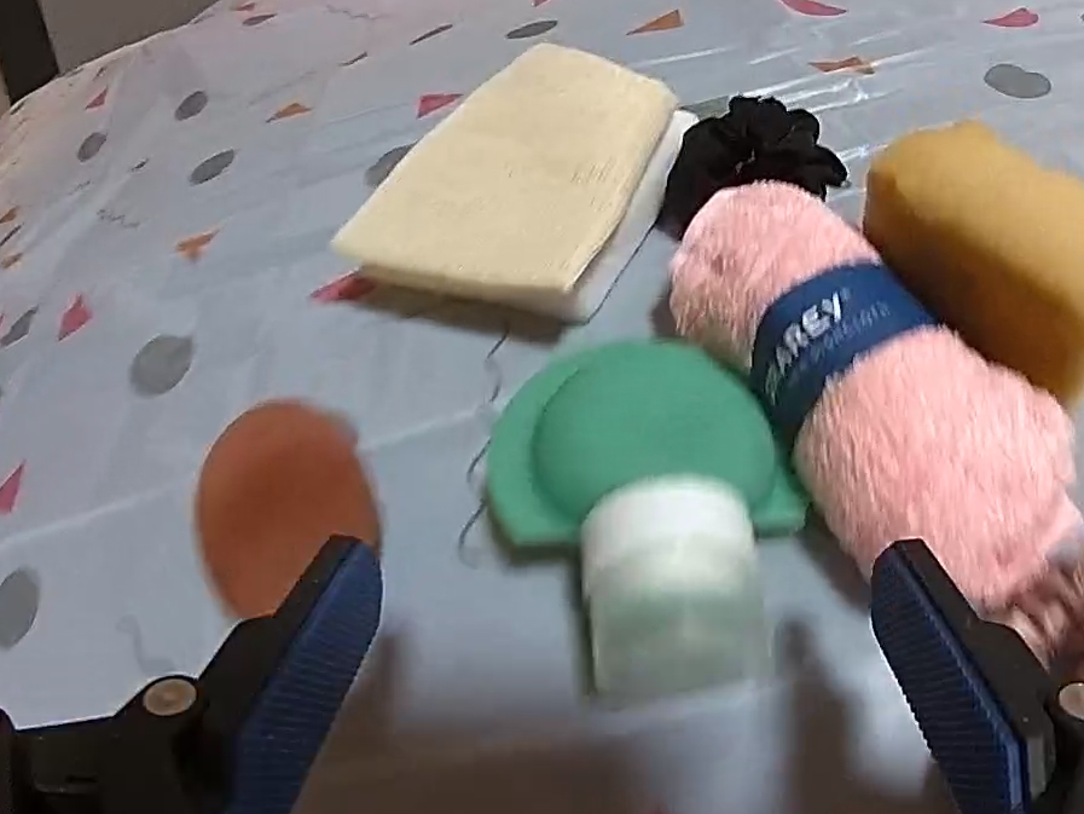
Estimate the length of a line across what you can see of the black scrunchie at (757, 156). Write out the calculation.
True size: about 5.2 cm
Opposite edges: (666, 178), (819, 136)
Size in the image = sqrt((819 - 666)^2 + (178 - 136)^2) = 159 px
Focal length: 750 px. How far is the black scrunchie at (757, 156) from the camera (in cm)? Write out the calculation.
Distance from the camera = focal length * true size / size in the image = 750 * 5.2 / 159 = 24.5 cm
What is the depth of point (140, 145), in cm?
45.7
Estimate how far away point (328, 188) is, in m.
0.317
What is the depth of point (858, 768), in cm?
12.5
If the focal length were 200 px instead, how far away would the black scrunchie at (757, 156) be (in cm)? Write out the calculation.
Distance from the camera = focal length * true size / size in the image = 200 * 5.2 / 159 = 6.5 cm
